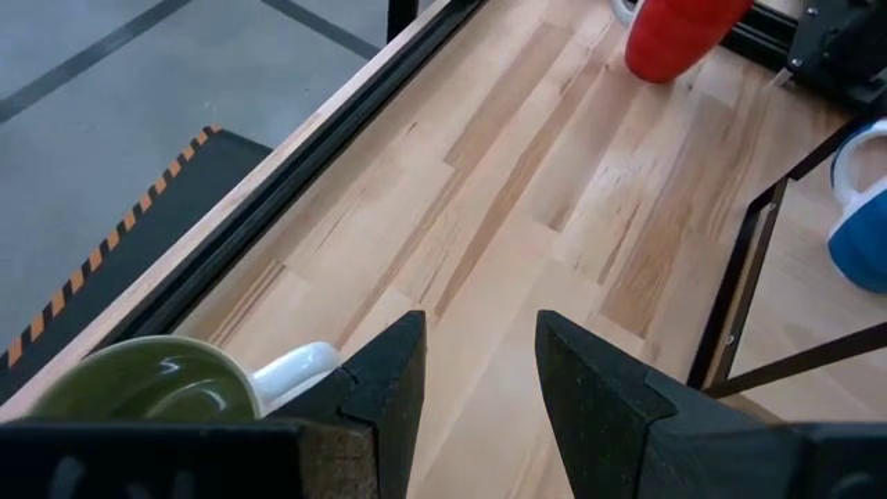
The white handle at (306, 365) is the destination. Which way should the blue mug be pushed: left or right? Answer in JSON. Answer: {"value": "left"}
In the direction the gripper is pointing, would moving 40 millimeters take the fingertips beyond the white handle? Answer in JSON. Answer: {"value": false}
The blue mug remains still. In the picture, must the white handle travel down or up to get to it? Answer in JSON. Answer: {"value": "up"}
